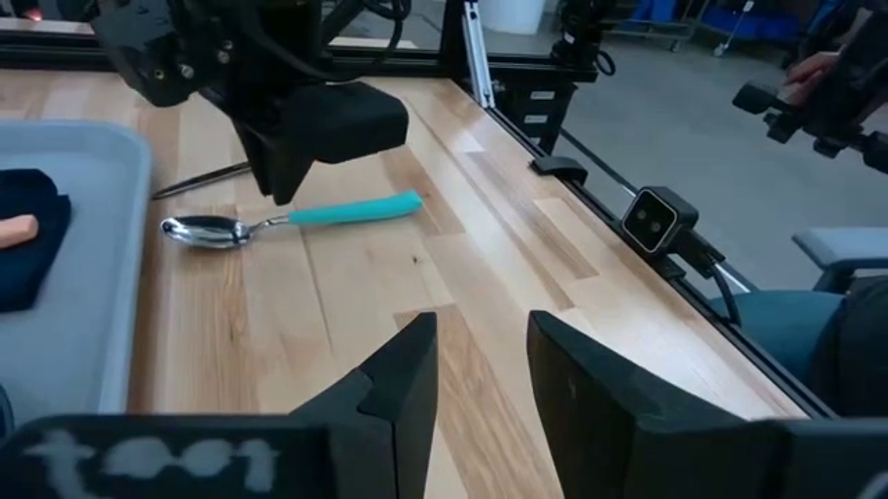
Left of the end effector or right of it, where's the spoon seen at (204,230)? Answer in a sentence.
The answer is left.

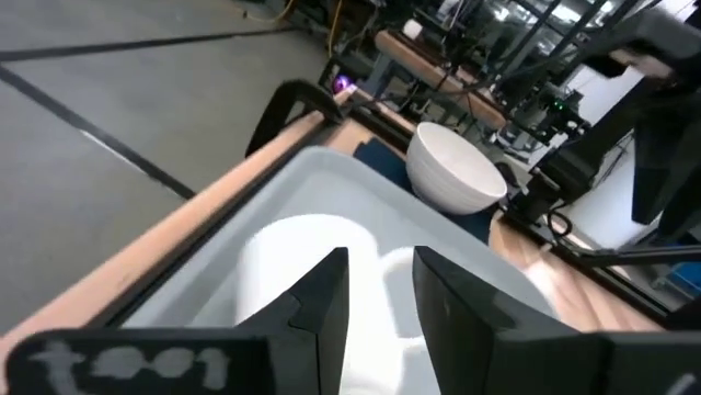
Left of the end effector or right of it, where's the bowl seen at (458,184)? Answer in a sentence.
The answer is right.

